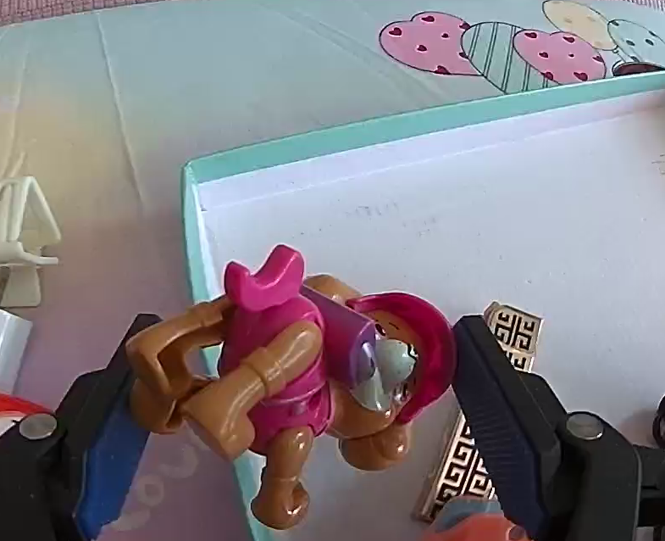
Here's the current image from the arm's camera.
From this vantage point, how far off is pixel (541, 323)? Tell me briefly.
Maybe 0.177 m.
Need depth of pixel (606, 416) from the camera. Answer in a sentence.
That's 0.178 m.
Which of pixel (91, 132) and pixel (310, 348) is at the front, depth-wise? Tell me briefly.
Looks like pixel (310, 348).
camera to pixel (434, 419) distance pls
Tell me briefly.
Around 0.176 m.
Can you tell how far pixel (335, 312) is from the camera? Answer in a sentence.
The camera is 0.096 m from pixel (335, 312).
Pixel (242, 398) is how far from the camera? Answer in a sentence.
It's roughly 0.081 m from the lens.
How far does pixel (335, 312) sit from pixel (91, 132)? Tell me briefly.
Best guess: 0.180 m.
